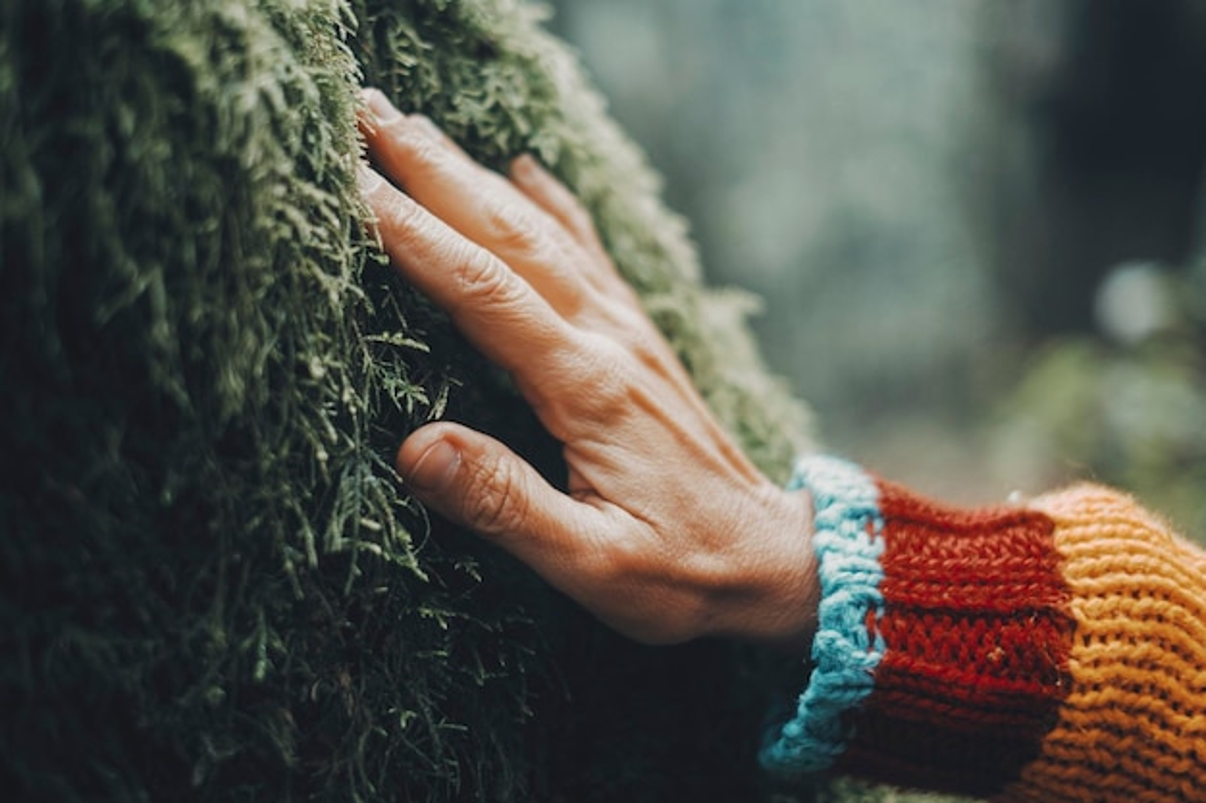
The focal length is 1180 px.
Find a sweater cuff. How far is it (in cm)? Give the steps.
Pixel: (927, 638)
Endpoints: (916, 495), (939, 788)
Span in pixels = sqrt((939 - 916)^2 + (788 - 495)^2) = 294 px
Real span ≈ 9.0 cm
Distance from the camera = focal length * real span / span in pixels = 1180 * 9.0 / 294 = 36.1 cm
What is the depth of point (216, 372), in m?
0.274
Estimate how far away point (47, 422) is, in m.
0.254
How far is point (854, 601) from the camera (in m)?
0.353
